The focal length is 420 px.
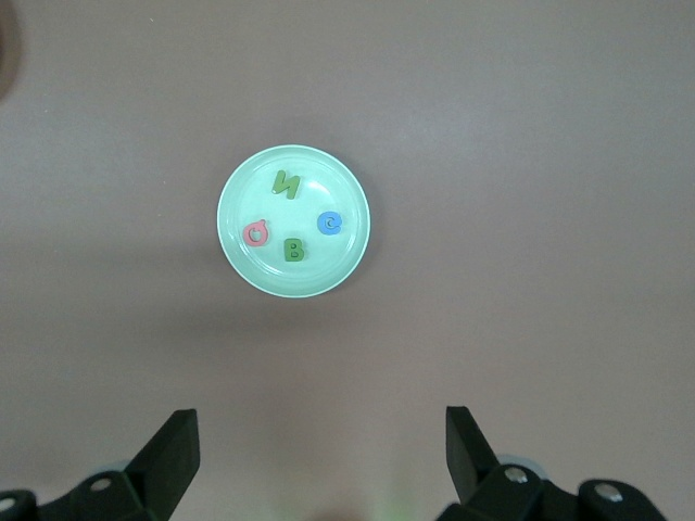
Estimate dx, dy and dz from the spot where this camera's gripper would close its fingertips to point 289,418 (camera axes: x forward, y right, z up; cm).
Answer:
(46.1, -8.0, -17.3)

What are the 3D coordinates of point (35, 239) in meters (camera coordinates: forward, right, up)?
(0.578, -0.437, 0.032)

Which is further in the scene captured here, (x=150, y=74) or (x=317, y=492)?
(x=317, y=492)

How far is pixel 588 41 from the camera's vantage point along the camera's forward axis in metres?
0.519

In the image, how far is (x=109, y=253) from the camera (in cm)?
58.0

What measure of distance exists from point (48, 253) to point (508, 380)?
67.7 cm

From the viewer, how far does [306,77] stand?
533 millimetres

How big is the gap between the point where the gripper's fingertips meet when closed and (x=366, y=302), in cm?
42.5

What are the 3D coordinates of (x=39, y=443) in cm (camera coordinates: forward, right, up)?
(63.9, -47.7, -27.8)

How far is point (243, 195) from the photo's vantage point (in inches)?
21.89

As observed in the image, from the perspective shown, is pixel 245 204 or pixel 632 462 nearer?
pixel 245 204

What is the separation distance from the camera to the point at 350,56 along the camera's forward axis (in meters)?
0.527

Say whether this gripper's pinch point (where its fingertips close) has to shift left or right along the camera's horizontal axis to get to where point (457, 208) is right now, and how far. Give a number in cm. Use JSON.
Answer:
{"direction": "right", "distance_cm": 15.4}

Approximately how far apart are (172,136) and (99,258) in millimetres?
201

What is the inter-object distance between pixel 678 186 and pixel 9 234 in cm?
90.9

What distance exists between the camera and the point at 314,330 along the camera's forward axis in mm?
597

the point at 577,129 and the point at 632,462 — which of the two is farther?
the point at 632,462

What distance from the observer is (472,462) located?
11.3cm

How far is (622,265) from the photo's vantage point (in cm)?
57.1

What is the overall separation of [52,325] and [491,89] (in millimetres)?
689

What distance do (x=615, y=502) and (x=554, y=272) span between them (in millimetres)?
534

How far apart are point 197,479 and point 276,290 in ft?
1.113

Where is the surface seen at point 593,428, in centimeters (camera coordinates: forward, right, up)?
(61.8, 36.2, -24.7)

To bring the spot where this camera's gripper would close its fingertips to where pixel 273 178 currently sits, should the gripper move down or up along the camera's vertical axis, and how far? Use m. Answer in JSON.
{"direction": "up", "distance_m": 0.170}

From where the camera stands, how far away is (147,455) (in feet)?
0.383
